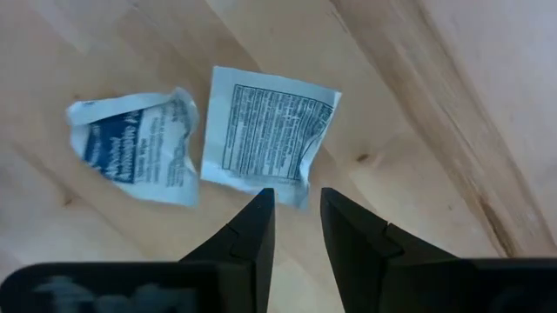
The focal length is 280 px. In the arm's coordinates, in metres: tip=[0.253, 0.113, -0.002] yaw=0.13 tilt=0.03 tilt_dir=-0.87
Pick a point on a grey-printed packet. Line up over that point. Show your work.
Grey-printed packet: pixel (291, 188)
Going straight down, the gripper lands at: (302, 190)
Gap right in the image ≈ -0.005 m
Gap up in the image ≈ 0.002 m
Image right, in the arm's axes = (cos(yaw), sin(yaw)) = (cos(0.13), sin(0.13)) = (0.992, 0.130)
Image up, in the arm's axes = (-sin(yaw), cos(yaw)) = (-0.130, 0.992)
Move = gap right × image right + gap up × image up = -0.005 × (0.992, 0.130) + 0.002 × (-0.130, 0.992) = (-0.005, 0.001) m
New position = tip + move = (0.253, 0.113) + (-0.005, 0.001) = (0.248, 0.114) m
Distance to move = √((-0.005)² + 0.001²) = 0.005 m
Lined up to begin with (within 0.02 m)? 0.005 < 0.02, so yes
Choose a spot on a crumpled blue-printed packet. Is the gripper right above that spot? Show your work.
Crumpled blue-printed packet: pixel (135, 149)
Going straight down, the gripper lands at: (302, 190)
Gap right in the image ≈ -0.063 m
Gap up in the image ≈ 0.021 m
Image right, in the arm's axes = (cos(yaw), sin(yaw)) = (cos(0.13), sin(0.13)) = (0.992, 0.130)
Image up, in the arm's axes = (-sin(yaw), cos(yaw)) = (-0.130, 0.992)
Move = gap right × image right + gap up × image up = -0.063 × (0.992, 0.130) + 0.021 × (-0.130, 0.992) = (-0.065, 0.013) m
New position = tip + move = (0.253, 0.113) + (-0.065, 0.013) = (0.188, 0.126) m
Distance to move = √((-0.065)² + 0.013²) = 0.066 m
Lined up (within 0.02 m)? 0.066 ≥ 0.02, so no
